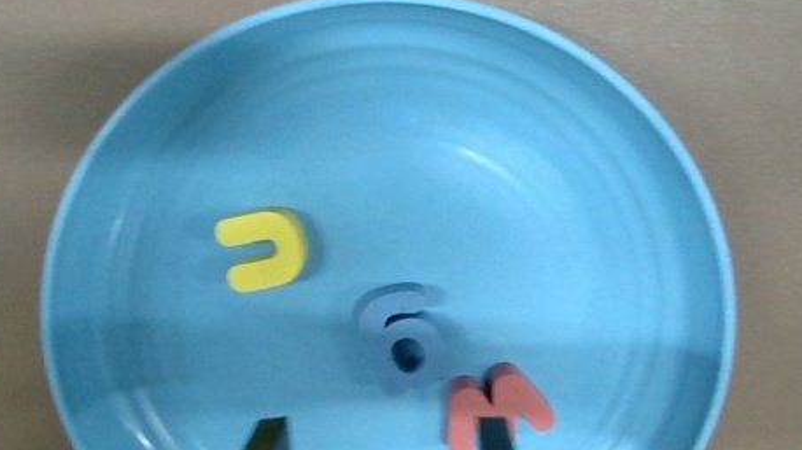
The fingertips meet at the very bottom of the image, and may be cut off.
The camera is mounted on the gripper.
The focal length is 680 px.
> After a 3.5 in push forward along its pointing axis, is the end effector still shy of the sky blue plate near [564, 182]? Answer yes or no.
No
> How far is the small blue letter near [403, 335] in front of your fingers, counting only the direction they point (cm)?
5 cm
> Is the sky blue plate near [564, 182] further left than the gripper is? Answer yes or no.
No
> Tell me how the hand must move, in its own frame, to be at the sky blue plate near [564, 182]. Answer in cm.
Right 5 cm, up 6 cm, forward 5 cm
